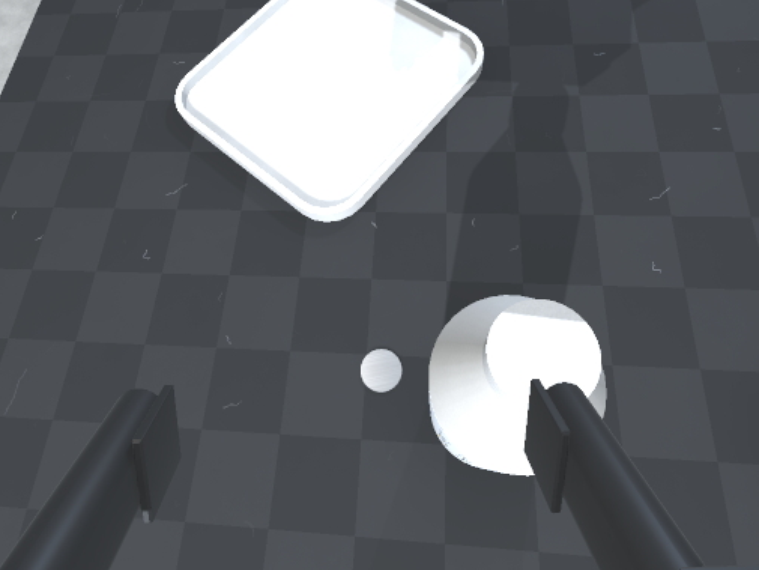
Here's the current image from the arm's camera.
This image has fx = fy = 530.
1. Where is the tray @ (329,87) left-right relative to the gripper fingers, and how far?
Left by 0.7 inches.
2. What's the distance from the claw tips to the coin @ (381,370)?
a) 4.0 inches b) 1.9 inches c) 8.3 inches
c
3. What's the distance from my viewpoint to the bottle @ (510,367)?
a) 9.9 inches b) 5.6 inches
b
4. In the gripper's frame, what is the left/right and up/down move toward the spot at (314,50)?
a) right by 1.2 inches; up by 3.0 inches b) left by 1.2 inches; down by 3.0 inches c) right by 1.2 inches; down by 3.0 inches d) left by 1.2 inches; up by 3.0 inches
d
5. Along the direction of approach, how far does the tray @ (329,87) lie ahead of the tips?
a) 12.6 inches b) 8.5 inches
a
